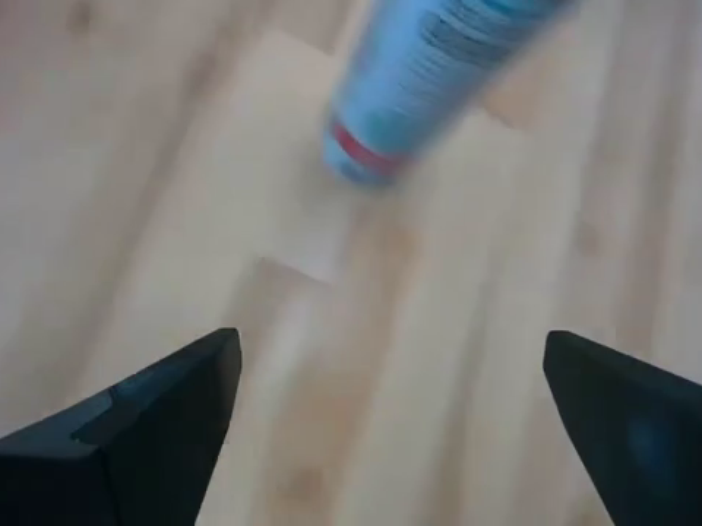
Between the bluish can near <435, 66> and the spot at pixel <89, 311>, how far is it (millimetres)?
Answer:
188 millimetres
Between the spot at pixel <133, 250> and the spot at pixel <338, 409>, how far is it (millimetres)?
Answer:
131 millimetres
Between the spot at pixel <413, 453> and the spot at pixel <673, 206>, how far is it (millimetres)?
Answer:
246 millimetres
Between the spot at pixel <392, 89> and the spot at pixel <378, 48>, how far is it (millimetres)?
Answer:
16 millimetres
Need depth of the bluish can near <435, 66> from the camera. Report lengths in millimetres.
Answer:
162 millimetres
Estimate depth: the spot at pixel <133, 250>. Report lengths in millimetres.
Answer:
233 millimetres
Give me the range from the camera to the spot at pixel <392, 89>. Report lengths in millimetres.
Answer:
182 millimetres
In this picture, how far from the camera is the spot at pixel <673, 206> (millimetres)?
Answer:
323 millimetres
